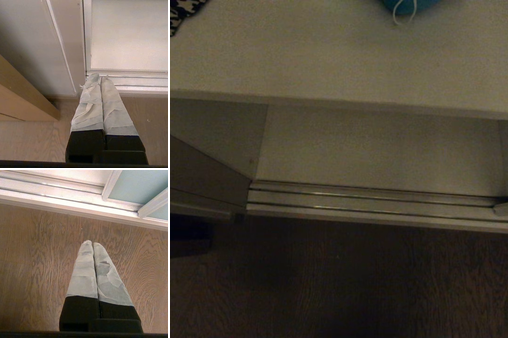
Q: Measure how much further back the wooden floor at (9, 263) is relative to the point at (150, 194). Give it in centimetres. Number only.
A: 13.2
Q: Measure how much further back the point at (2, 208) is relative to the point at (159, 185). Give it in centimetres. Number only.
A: 18.6
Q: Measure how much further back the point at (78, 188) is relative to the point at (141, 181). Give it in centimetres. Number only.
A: 15.0
